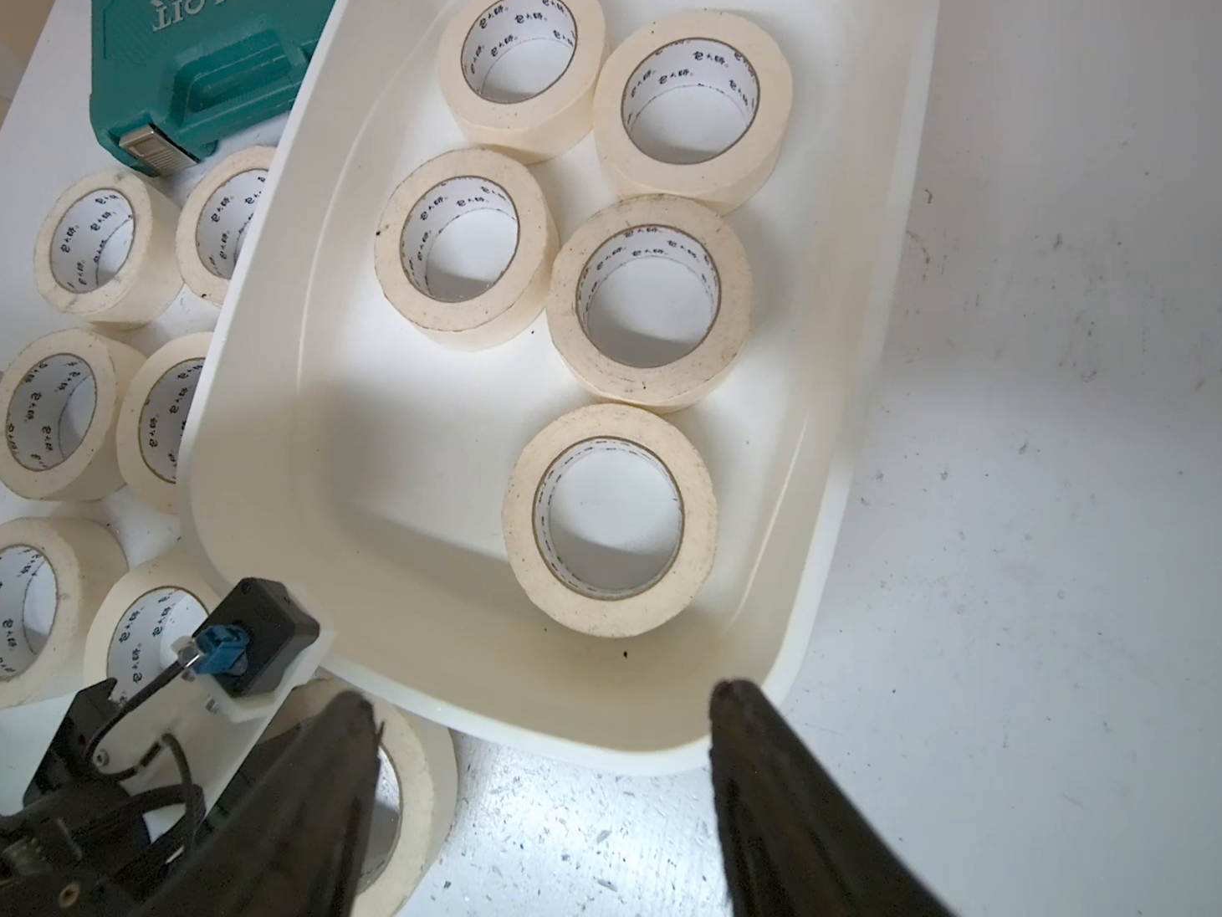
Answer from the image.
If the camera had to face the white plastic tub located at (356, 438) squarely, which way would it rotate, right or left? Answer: left
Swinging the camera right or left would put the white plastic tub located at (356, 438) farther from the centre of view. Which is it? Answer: right
